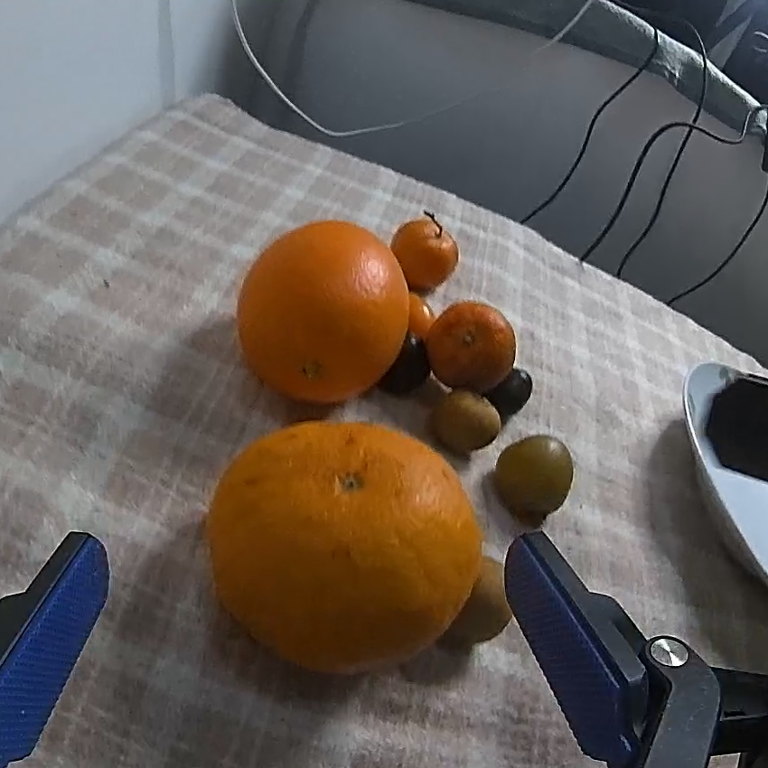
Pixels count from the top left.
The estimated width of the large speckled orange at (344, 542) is 2.6 inches.
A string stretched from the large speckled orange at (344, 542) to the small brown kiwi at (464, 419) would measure 4.3 inches.
